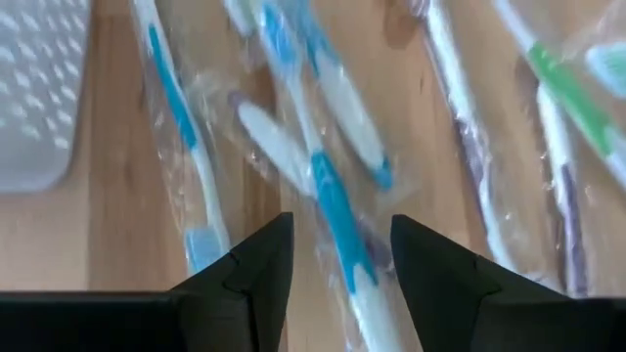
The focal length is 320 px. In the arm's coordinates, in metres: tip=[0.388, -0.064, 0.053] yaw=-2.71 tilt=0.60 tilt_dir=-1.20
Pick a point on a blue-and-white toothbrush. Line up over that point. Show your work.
Blue-and-white toothbrush: pixel (328, 199)
Where the gripper would land: (336, 239)
Offset right in the image ≈ -0.003 m
Offset up in the image ≈ 0.017 m
Image right, in the arm's axes = (cos(yaw), sin(yaw)) = (cos(-2.71), sin(-2.71)) = (-0.908, -0.418)
Image up, in the arm's axes = (-sin(yaw), cos(yaw)) = (0.418, -0.908)
Move = offset right × image right + offset up × image up = -0.003 × (-0.908, -0.418) + 0.017 × (0.418, -0.908) = (0.010, -0.014) m
Target = tip + move = (0.388, -0.064) + (0.010, -0.014) = (0.398, -0.078) m
Length of the move = √(0.010² + (-0.014)²) = 0.017 m
Already lined up (within 0.02 m)? 0.017 < 0.02, so yes
